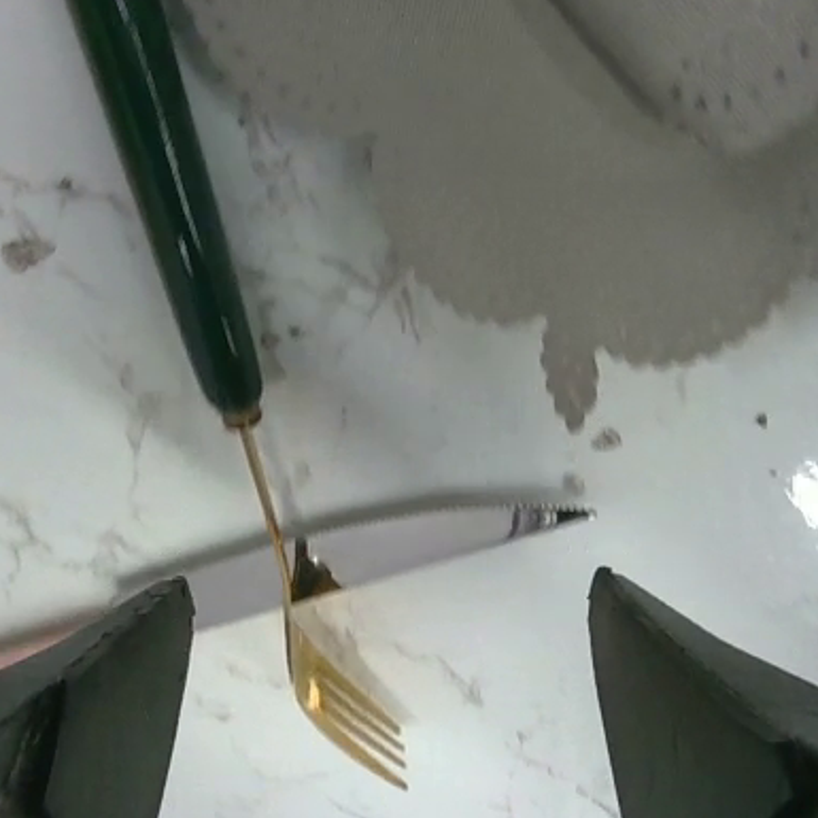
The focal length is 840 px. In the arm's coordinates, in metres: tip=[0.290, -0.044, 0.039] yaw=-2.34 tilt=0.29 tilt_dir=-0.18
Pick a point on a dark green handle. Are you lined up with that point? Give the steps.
Dark green handle: at (117, 9)
Going straight down, the gripper lands at: (410, 500)
Error right in the picture: about -0.037 m
Error up in the picture: about 0.090 m
Picture right, in the arm's axes = (cos(yaw), sin(yaw)) = (cos(-2.34), sin(-2.34)) = (-0.696, -0.718)
Picture up, in the arm's axes = (-sin(yaw), cos(yaw)) = (0.718, -0.696)
Move = error right * picture right + error up * picture up = -0.037 * (-0.696, -0.718) + 0.090 * (0.718, -0.696) = (0.090, -0.036) m
Goal = tip + move = (0.290, -0.044) + (0.090, -0.036) = (0.380, -0.080) m
Distance to move = sqrt(0.090^2 + (-0.036)^2) = 0.097 m
Lined up (within 0.02 m)? 0.097 >= 0.02, so no
